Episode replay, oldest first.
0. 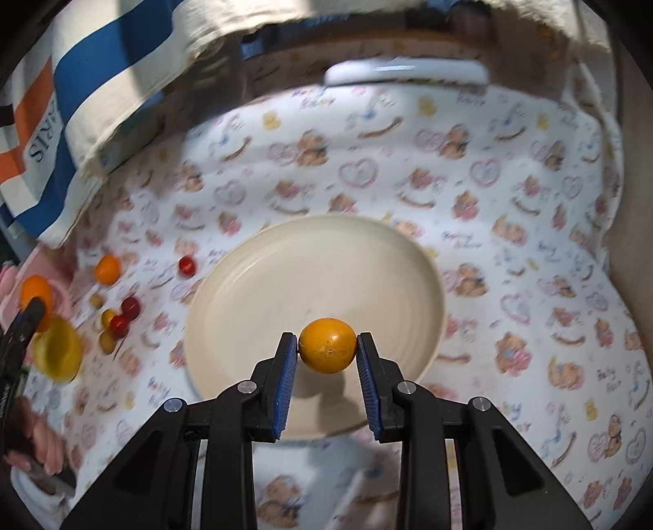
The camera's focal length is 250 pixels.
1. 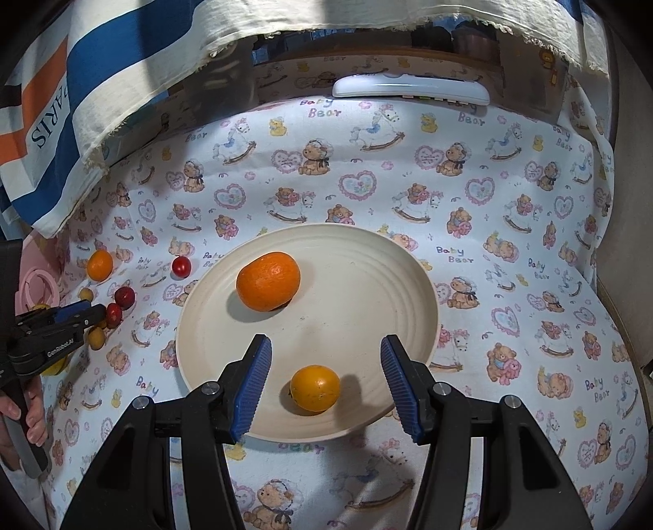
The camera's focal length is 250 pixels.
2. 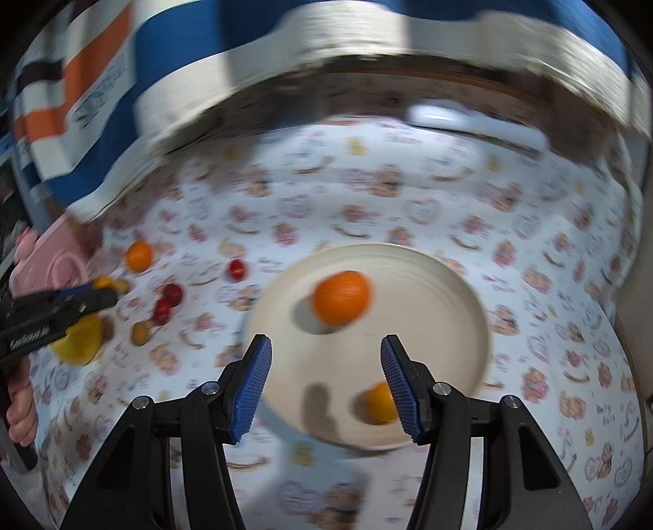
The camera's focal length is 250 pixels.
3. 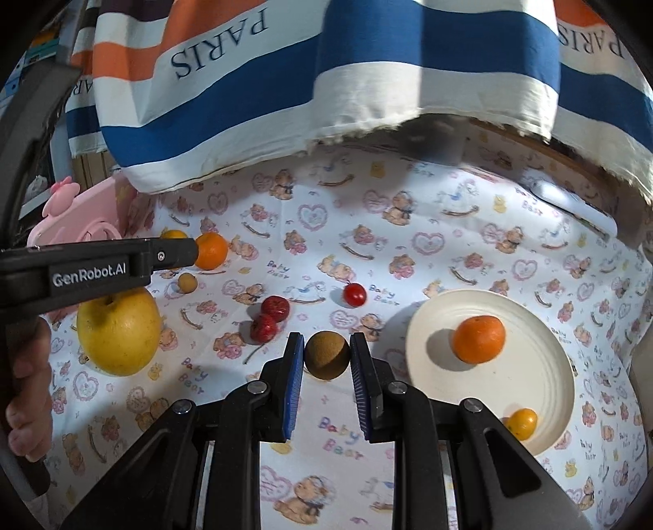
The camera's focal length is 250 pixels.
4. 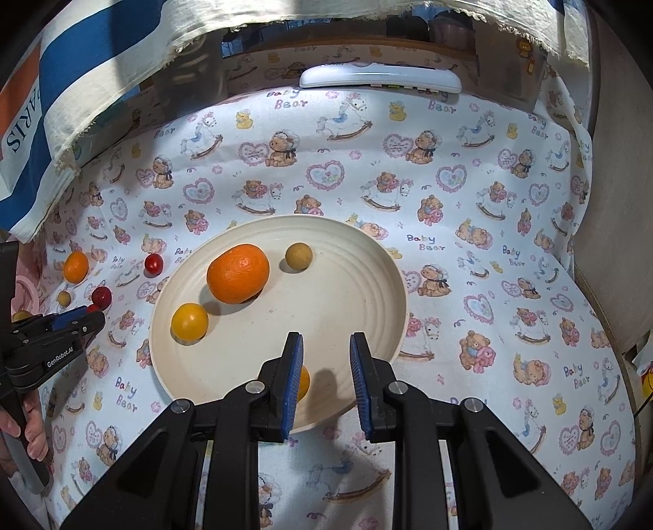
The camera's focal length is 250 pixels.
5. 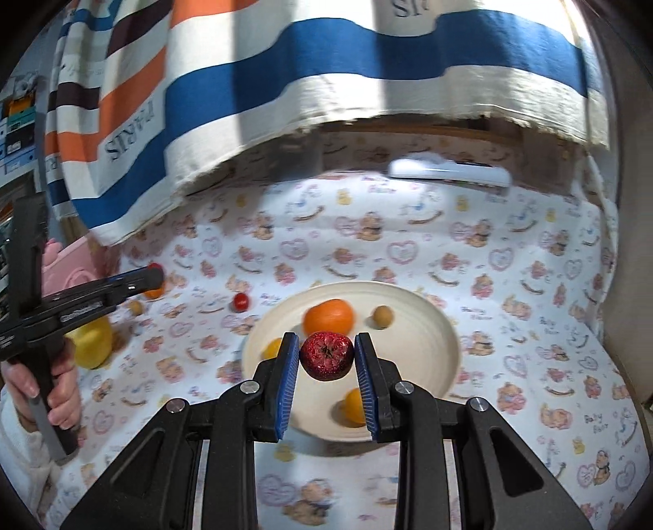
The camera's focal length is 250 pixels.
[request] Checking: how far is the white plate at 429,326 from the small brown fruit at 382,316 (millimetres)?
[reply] 50 mm
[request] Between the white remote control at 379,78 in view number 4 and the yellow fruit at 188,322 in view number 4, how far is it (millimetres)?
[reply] 240 mm
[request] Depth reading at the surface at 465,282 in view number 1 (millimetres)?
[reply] 201 mm
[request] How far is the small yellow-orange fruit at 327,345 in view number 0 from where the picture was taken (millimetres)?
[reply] 112 mm
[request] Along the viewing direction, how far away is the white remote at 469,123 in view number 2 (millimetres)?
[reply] 163 mm
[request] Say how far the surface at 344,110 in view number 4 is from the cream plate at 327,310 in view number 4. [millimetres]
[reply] 164 mm
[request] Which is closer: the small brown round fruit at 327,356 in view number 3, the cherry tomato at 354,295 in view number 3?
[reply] the small brown round fruit
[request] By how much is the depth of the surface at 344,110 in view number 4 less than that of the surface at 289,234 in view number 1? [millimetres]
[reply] 67 mm
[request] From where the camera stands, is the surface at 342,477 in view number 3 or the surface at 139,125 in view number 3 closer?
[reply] the surface at 342,477 in view number 3
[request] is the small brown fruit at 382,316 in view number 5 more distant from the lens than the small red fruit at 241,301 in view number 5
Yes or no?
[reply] no
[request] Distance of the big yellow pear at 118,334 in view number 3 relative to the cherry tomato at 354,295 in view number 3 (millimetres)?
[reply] 221 mm
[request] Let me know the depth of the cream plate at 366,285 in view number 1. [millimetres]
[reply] 204 mm
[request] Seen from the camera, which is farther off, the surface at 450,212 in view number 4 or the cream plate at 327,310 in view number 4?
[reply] the surface at 450,212 in view number 4
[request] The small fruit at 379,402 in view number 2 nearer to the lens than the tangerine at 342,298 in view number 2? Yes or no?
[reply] yes
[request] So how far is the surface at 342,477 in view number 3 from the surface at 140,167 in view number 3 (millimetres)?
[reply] 364 mm
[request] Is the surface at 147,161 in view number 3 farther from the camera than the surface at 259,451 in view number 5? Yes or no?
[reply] yes
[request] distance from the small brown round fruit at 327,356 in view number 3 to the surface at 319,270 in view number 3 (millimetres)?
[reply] 200 mm
